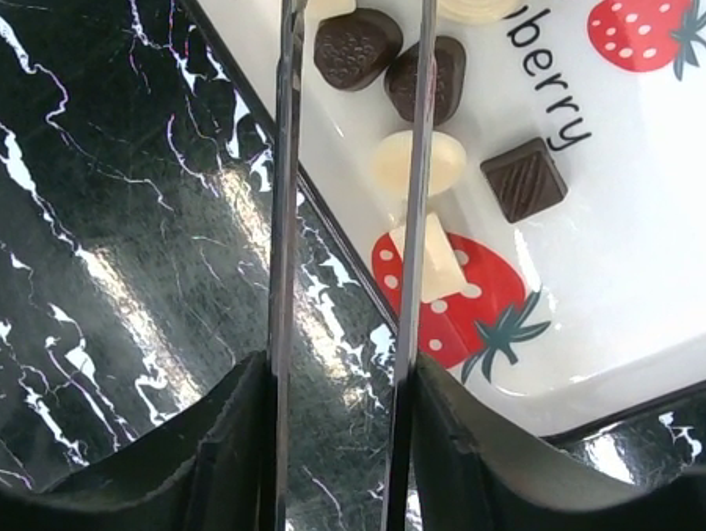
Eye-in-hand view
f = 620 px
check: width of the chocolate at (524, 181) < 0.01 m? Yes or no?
No.
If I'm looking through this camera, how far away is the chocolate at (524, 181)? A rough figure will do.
0.24 m.
